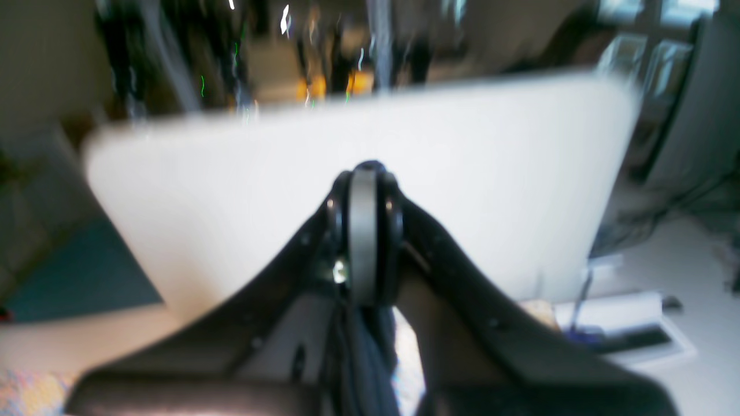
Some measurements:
What's the as-the-crow-flies distance from the spot at pixel (100, 254) to the spot at pixel (631, 340) (mm)? Digits only. Answer: 1397
How far is the spot at pixel (48, 361) from me, looking through this camera (mm)? Digits only. Answer: 651
What's the depth to the spot at pixel (100, 254) (mm)? Digits only. Answer: 982
